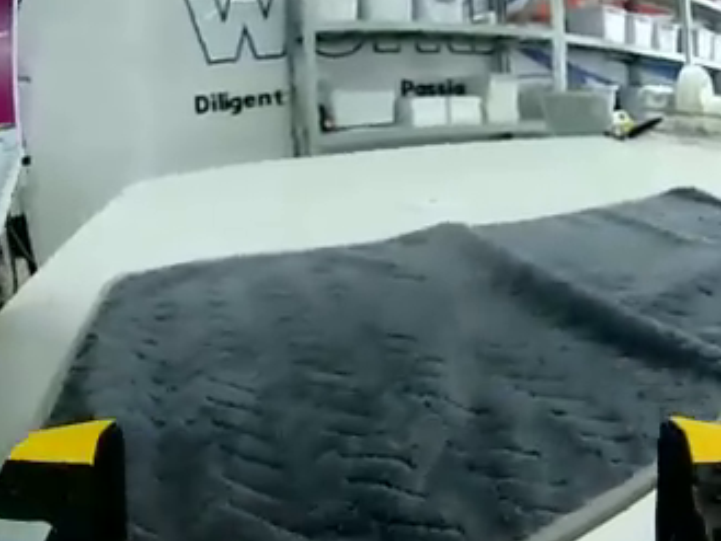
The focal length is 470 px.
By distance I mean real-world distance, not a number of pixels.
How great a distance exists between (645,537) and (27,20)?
2916mm

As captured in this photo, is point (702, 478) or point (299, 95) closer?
point (702, 478)

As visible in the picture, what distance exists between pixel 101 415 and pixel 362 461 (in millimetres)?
133

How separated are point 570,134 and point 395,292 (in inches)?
82.91

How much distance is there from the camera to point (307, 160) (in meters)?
1.042

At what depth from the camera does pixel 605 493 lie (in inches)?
5.49

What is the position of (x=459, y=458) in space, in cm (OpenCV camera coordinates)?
(3.7, 7.4, 16.8)

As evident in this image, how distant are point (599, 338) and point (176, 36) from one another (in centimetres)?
268.9

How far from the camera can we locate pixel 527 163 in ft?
2.769

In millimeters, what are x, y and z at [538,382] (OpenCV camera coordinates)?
(85, 56, 210)

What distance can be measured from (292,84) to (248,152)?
1.564ft

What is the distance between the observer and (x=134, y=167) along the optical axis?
234.9cm

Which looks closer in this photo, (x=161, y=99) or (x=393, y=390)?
(x=393, y=390)

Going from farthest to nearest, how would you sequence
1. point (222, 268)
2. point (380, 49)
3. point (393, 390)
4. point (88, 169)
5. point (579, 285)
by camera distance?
point (380, 49), point (88, 169), point (222, 268), point (579, 285), point (393, 390)

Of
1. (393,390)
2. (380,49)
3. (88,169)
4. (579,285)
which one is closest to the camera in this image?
(393,390)

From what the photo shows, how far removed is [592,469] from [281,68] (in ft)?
8.952

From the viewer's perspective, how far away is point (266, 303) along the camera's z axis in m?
0.315

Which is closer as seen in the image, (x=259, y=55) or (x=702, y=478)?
(x=702, y=478)

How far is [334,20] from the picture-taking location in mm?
2134

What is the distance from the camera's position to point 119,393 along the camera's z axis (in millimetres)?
219

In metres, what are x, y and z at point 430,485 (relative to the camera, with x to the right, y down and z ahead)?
(0.024, 0.079, 0.156)

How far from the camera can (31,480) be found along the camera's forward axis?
7.4 centimetres

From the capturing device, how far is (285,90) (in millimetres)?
2562
